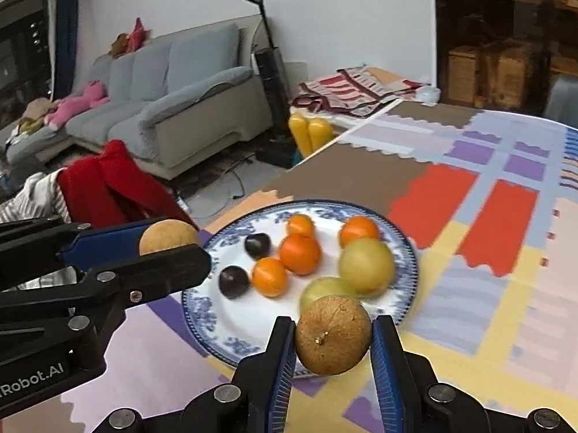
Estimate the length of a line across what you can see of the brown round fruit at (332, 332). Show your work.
Actual size: about 2.7 cm
Edge pixels: (328, 375), (336, 295)
Size in the image = sqrt((336 - 328)^2 + (375 - 295)^2) = 80 px
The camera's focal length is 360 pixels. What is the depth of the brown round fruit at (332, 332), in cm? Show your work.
Distance = focal length * actual size / size in the image = 360 * 2.7 / 80 = 12.2 cm
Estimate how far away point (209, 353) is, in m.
0.271
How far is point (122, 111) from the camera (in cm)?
238.0
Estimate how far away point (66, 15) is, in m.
2.783
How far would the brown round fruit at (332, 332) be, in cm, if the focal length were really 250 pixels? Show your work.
Distance = focal length * actual size / size in the image = 250 * 2.7 / 80 = 8.4 cm
